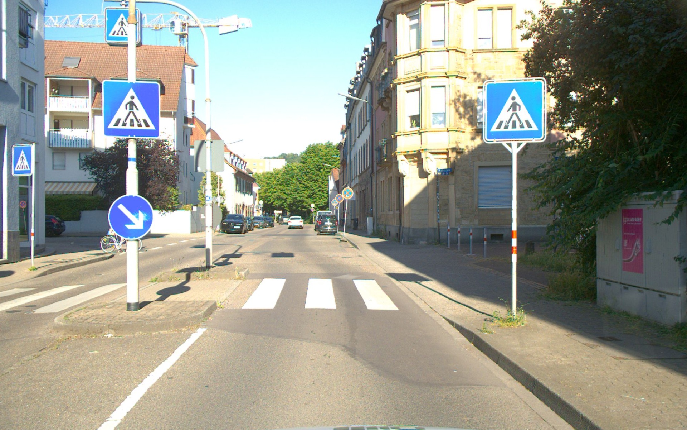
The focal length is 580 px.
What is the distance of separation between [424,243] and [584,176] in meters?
17.3

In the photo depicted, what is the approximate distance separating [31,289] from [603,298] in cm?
1202

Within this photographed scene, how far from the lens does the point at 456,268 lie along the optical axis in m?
15.5

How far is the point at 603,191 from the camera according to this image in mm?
8343

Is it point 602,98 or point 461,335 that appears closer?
point 461,335

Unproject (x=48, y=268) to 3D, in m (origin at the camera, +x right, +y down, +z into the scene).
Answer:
(-8.56, 1.55, 16.47)

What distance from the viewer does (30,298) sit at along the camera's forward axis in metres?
11.5

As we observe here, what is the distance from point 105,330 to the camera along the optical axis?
23.9 feet

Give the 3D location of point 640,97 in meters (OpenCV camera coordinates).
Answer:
(4.42, -1.64, 8.77)

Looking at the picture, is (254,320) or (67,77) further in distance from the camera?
(67,77)

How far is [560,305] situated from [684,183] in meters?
2.71

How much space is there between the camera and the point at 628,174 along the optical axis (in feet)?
26.6

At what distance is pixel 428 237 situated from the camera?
85.6ft

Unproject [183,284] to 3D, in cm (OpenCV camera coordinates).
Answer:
(-360, 150, 1257)

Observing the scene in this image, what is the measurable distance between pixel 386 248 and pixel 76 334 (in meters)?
18.0

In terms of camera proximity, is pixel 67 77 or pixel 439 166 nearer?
pixel 439 166

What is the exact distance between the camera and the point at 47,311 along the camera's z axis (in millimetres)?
9502

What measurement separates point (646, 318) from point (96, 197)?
42192mm

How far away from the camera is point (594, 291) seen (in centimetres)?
949

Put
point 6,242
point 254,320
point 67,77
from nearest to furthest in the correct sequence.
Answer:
point 254,320
point 6,242
point 67,77

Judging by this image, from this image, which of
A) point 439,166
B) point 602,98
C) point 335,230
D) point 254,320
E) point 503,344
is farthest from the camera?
point 335,230

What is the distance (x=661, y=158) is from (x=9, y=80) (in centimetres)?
1758

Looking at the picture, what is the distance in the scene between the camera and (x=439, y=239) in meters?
25.7
